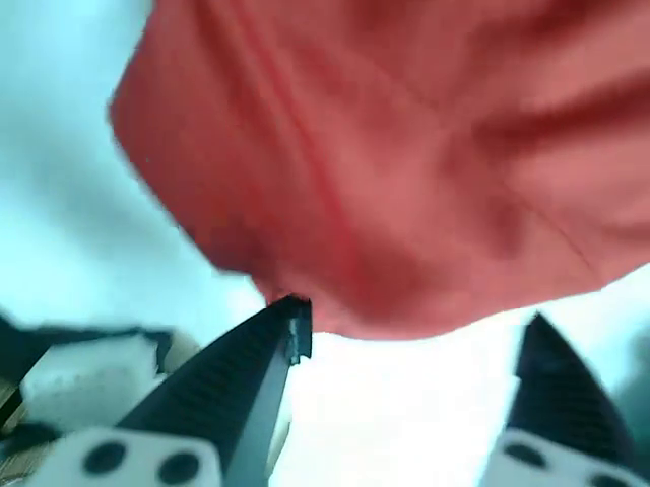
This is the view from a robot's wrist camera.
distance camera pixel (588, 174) It's 5.1 in away.
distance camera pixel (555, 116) It's 4.9 in away.
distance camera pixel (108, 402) It's 7.4 in away.
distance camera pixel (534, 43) It's 4.5 in away.
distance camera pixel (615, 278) It's 5.7 in away.
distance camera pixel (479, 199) It's 5.4 in away.
